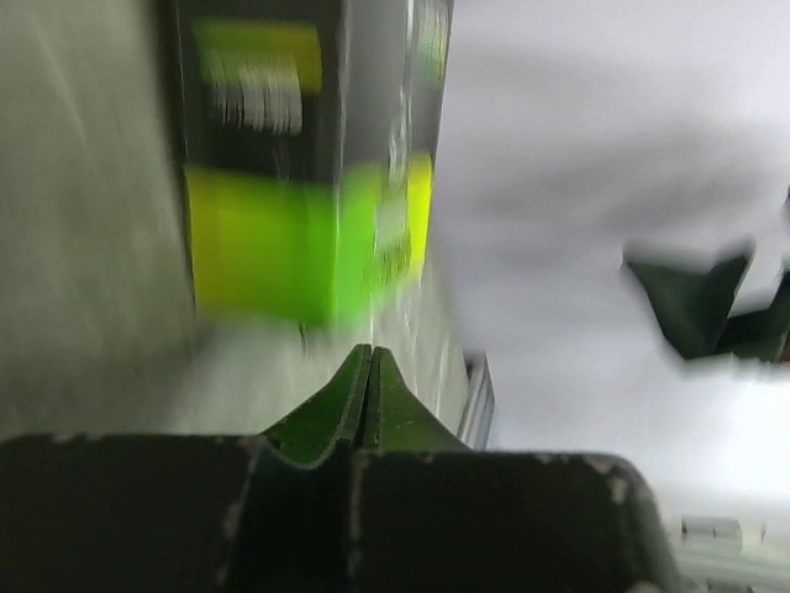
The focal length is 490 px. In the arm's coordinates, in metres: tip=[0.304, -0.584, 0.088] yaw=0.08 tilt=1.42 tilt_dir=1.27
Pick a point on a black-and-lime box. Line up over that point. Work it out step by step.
Black-and-lime box: at (314, 95)
Spot straight below the gripper: (211, 365)
Gap right in the image ≈ -0.044 m, after correcting for the viewing angle (in raw pixels, the point is right of the landing spot)
Gap up in the image ≈ 0.063 m
Image right, in the arm's axes = (cos(yaw), sin(yaw)) = (cos(0.08), sin(0.08)) = (0.997, 0.080)
Image up, in the arm's axes = (-sin(yaw), cos(yaw)) = (-0.080, 0.997)
Move = gap right × image right + gap up × image up = -0.044 × (0.997, 0.080) + 0.063 × (-0.080, 0.997) = (-0.049, 0.059) m
New position = tip + move = (0.304, -0.584) + (-0.049, 0.059) = (0.255, -0.525) m
Length of the move = √((-0.049)² + 0.059²) = 0.077 m
Lined up to begin with (within 0.02 m)? 0.077 ≥ 0.02, so no
